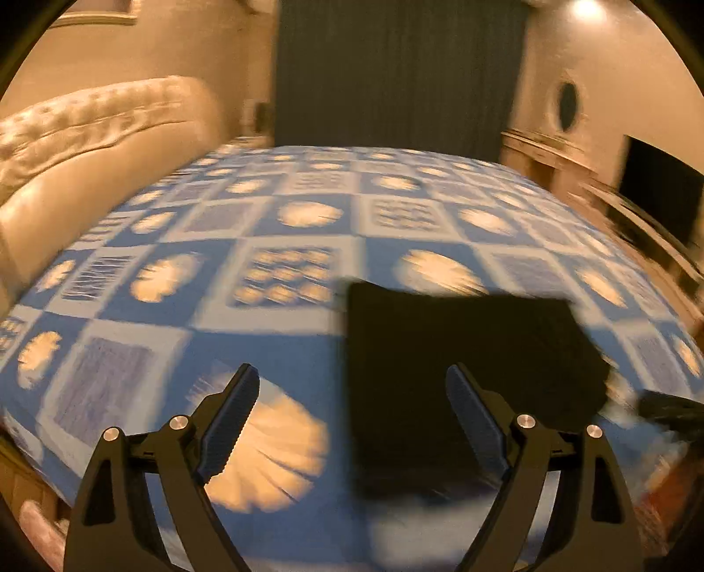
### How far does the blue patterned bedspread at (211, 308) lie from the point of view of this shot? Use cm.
33.9 centimeters

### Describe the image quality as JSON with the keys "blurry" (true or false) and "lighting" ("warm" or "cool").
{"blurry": true, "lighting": "warm"}

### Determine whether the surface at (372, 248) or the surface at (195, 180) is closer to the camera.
The surface at (372, 248)

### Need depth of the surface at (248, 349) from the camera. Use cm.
28.8 centimeters

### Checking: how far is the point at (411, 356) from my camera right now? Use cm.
23.7 centimeters

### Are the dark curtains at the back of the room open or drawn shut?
The dark curtains are drawn shut.

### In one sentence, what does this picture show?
A two-fingered gripper is held over a bed with a blue and white patterned cover and a piece of black cloth on it, in a bedroom with a tufted headboard, dark curtains and a television.

